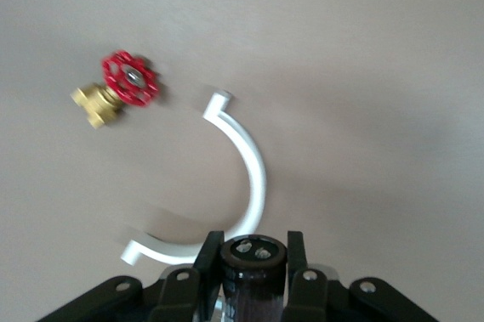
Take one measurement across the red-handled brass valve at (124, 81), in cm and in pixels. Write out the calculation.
True size ≈ 6.7 cm
Edges: (86, 109), (145, 67)
Apparent size = √((145 − 86)² + (109 − 67)²) = 72 px
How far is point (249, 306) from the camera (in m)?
0.132
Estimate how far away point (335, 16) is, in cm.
29.0
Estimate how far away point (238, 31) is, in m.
0.297
